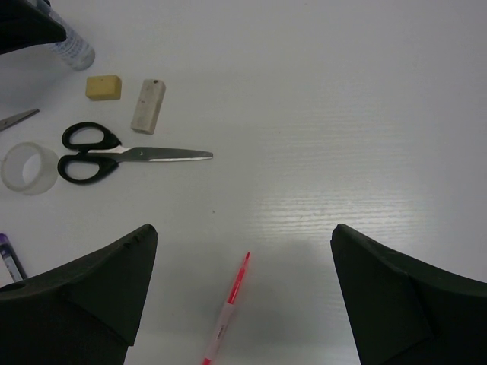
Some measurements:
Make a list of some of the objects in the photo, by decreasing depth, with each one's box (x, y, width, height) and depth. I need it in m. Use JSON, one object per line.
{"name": "metal blade", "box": [0, 109, 40, 23], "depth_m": 0.323}
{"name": "clear tape roll", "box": [0, 142, 58, 53], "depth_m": 0.311}
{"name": "yellow block", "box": [86, 75, 36, 25], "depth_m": 0.303}
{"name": "black-handled scissors", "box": [58, 122, 155, 63], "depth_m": 0.296}
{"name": "metal blade", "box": [116, 148, 97, 14], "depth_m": 0.292}
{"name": "white eraser", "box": [131, 79, 35, 56], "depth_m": 0.290}
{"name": "purple marker", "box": [0, 233, 27, 49], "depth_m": 0.283}
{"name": "red pen", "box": [202, 252, 48, 113], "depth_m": 0.253}

